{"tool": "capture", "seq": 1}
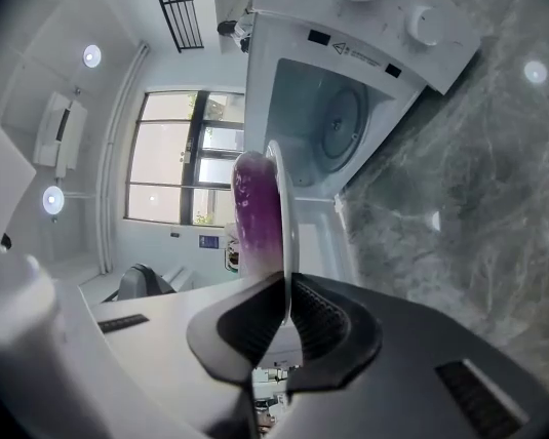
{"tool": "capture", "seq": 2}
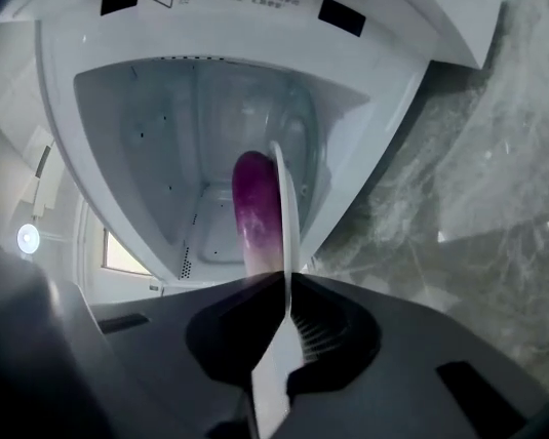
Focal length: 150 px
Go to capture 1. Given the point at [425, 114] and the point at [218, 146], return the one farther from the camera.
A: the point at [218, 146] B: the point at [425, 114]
A
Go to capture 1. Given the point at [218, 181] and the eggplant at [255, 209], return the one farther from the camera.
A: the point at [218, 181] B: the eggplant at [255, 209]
A
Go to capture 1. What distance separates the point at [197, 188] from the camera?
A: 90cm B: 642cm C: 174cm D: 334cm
D
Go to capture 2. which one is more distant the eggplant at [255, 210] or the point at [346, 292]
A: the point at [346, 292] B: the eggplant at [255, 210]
B
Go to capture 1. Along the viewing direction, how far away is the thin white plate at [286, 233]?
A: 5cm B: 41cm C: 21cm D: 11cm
D
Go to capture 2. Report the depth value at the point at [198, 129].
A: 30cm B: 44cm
A
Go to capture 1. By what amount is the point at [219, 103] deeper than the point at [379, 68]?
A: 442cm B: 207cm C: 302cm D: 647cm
C
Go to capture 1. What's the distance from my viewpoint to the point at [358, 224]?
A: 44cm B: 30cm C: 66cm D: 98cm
B
